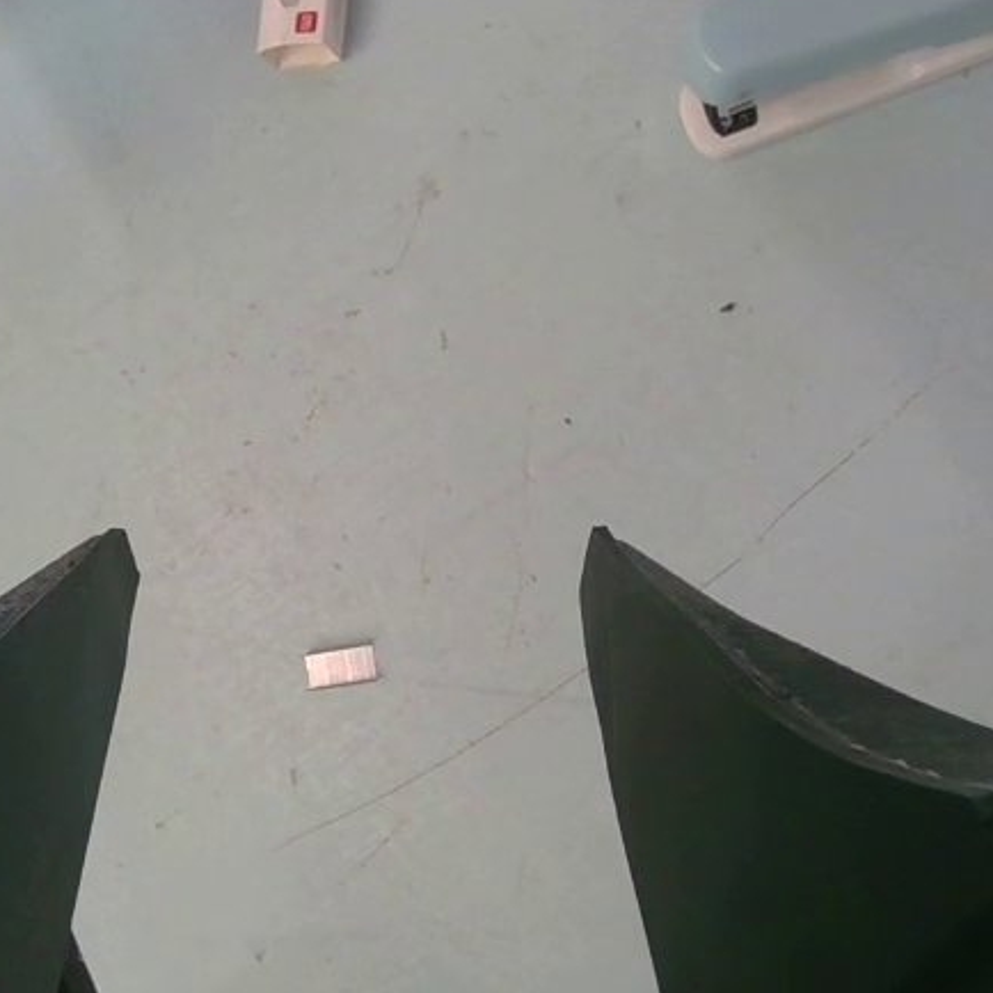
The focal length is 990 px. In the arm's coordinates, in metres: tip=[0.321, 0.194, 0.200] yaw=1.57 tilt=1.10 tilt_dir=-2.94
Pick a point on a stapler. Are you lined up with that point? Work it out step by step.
Stapler: at (900, 10)
Spot straight below the gripper: (573, 587)
Offset right in the image ≈ 0.103 m
Offset up in the image ≈ 0.151 m
Image right, in the arm's axes = (cos(yaw), sin(yaw)) = (cos(1.57), sin(1.57)) = (0.001, 1.000)
Image up, in the arm's axes = (-sin(yaw), cos(yaw)) = (-1.000, 0.001)
Move = offset right · image right + offset up · image up = 0.103 · (0.001, 1.000) + 0.151 · (-1.000, 0.001) = (-0.151, 0.103) m
Goal = tip + move = (0.321, 0.194) + (-0.151, 0.103) = (0.170, 0.297) m
Distance to move = √((-0.151)² + 0.103²) = 0.183 m
Lined up (within 0.02 m)? 0.183 ≥ 0.02, so no
